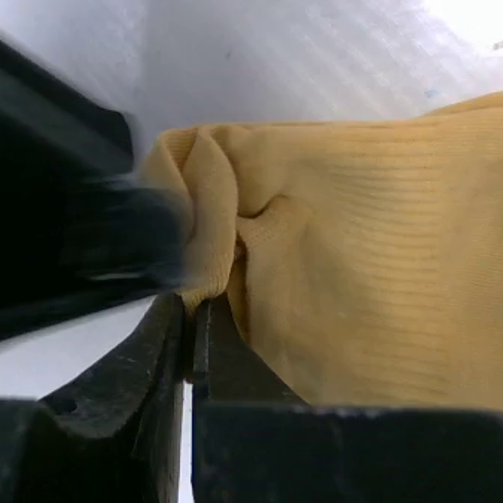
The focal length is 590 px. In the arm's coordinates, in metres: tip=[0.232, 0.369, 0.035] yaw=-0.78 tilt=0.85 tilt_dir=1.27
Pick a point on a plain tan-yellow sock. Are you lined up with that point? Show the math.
Plain tan-yellow sock: pixel (469, 255)
Spot straight below the gripper: (235, 279)
Gap right in the picture ≈ 0.063 m
Gap up in the picture ≈ 0.015 m
Picture right, in the arm's axes = (cos(yaw), sin(yaw)) = (cos(-0.78), sin(-0.78)) = (0.711, -0.703)
Picture up, in the arm's axes = (-sin(yaw), cos(yaw)) = (0.703, 0.711)
Move = gap right × picture right + gap up × picture up = 0.063 × (0.711, -0.703) + 0.015 × (0.703, 0.711) = (0.055, -0.034) m
Target = tip + move = (0.232, 0.369) + (0.055, -0.034) = (0.287, 0.335) m
Distance to move = √(0.055² + (-0.034)²) = 0.065 m
Lined up (within 0.02 m)? 0.065 ≥ 0.02, so no
